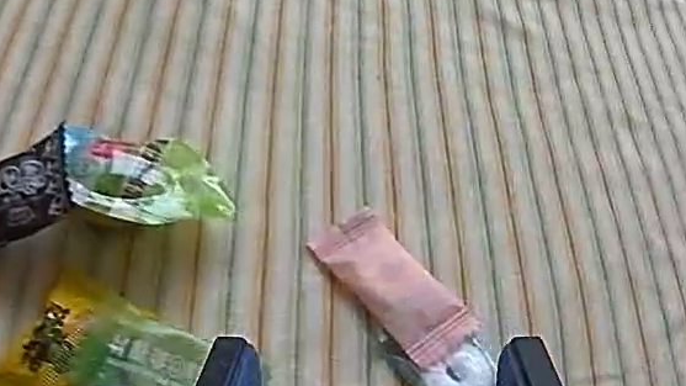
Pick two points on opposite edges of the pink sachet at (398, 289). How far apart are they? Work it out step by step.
True span ≈ 4.8 cm
Opposite edges: (338, 225), (454, 349)
Apparent span = √((454 − 338)² + (349 − 225)²) = 170 px
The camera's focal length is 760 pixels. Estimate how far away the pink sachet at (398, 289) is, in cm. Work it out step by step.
Distance from the camera = focal length × true span ÷ apparent span = 760 × 4.8 ÷ 170 = 21.5 cm
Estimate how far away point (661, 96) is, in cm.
28.5
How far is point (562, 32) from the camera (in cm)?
29.5
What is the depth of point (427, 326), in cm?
19.5
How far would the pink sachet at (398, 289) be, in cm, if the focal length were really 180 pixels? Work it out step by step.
Distance from the camera = focal length × true span ÷ apparent span = 180 × 4.8 ÷ 170 = 5.1 cm
